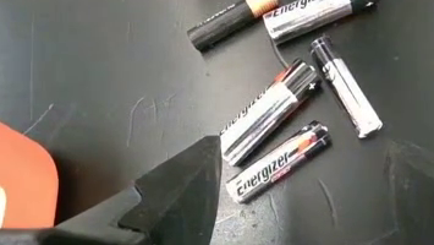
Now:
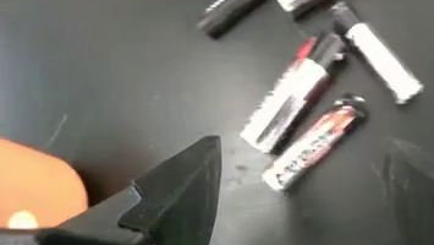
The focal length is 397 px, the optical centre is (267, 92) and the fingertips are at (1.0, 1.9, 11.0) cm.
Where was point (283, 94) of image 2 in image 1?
[256, 112]
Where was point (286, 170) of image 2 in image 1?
[247, 184]
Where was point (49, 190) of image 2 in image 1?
[24, 172]
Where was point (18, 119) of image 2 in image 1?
[7, 100]
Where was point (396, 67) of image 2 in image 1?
[362, 104]
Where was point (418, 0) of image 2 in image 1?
[391, 46]
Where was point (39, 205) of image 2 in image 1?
[12, 184]
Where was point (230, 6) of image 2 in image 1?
[220, 25]
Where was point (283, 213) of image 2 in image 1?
[239, 223]
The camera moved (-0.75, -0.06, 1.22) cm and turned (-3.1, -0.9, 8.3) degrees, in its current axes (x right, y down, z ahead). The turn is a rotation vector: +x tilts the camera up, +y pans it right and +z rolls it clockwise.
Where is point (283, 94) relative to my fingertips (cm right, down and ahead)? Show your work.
Same point in image 1: (256, 112)
Lens distortion: small
Without the rotation = (256, 112) rotated by (3.1, 0.9, -8.3) degrees = (264, 92)
Parallax in x = 264 - 283 = -19 px
Pixels from centre = 264 - 267 = -3 px
Depth = (focal length * move right - pixels from centre * move ahead) / parallax = (397 * (-0.75) - (-3) * 1.22) / (-19) = (-297.75 - (-3.66)) / (-19) = -294.09 / (-19) = 15.5 cm
Right of the camera = (x - centre x) * depth / focal length = (283 - 267) * 15.5 / 397 = 0.6 cm
Down from the camera = (y - centre y) * depth / focal length = (94 - 92) * 15.5 / 397 = 0.1 cm
Offset = (right, down, depth) - fingertips = (0.6, 0.1, 15.5) - (1.0, 1.9, 11.0) = (-0.4, -1.8, 4.5) cm
Between the fingers? no
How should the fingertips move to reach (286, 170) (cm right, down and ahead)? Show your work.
Same point in image 1: (247, 184)
Lens distortion: small
Without the rotation = (247, 184) rotated by (3.1, 0.9, -8.3) degrees = (265, 163)
Parallax in x = 265 - 286 = -21 px
Pixels from centre = 265 - 267 = -2 px
Depth = (focal length * move right - pixels from centre * move ahead) / parallax = (397 * (-0.75) - (-2) * 1.22) / (-21) = (-297.75 - (-2.44)) / (-21) = -295.31 / (-21) = 14.1 cm
Right of the camera = (x - centre x) * depth / focal length = (286 - 267) * 14.1 / 397 = 0.7 cm
Down from the camera = (y - centre y) * depth / focal length = (170 - 92) * 14.1 / 397 = 2.8 cm
Offset = (right, down, depth) - fingertips = (0.7, 2.8, 14.1) - (1.0, 1.9, 11.0) = (-0.3, 0.9, 3.1) cm
Between the fingers? no
